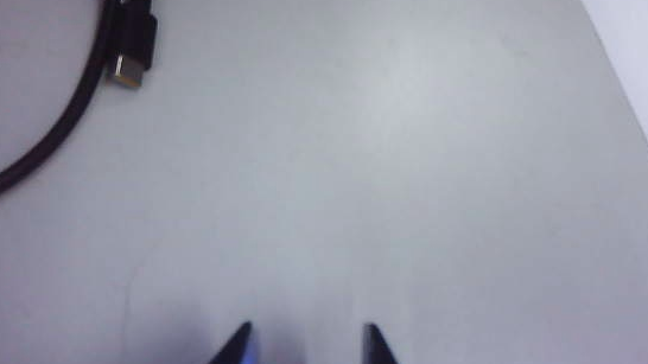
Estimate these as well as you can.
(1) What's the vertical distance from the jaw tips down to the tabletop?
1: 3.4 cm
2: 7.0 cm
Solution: 1: 3.4 cm
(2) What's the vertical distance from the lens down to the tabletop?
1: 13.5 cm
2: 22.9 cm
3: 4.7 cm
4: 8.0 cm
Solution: 1: 13.5 cm
